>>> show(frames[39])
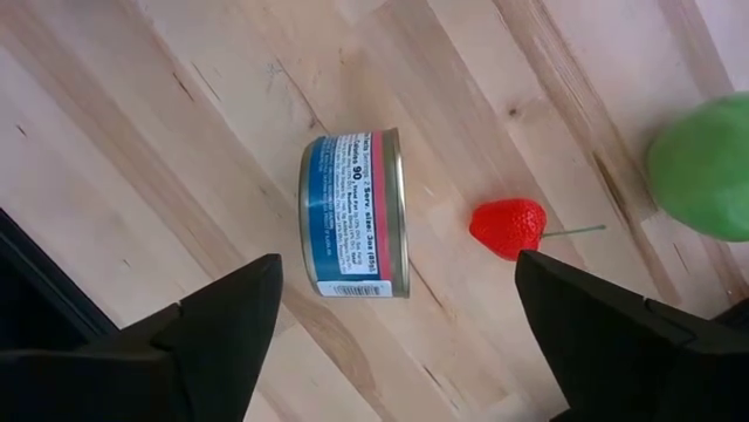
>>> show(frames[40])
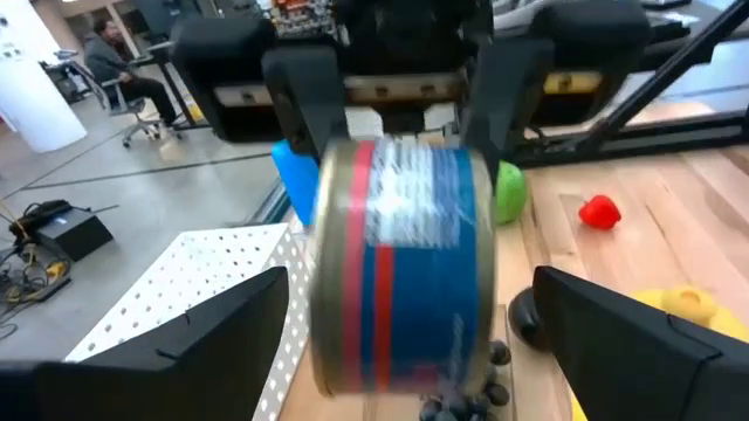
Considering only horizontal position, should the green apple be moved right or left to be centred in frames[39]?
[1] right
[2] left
2
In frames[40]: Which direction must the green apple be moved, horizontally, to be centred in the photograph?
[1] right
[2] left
2
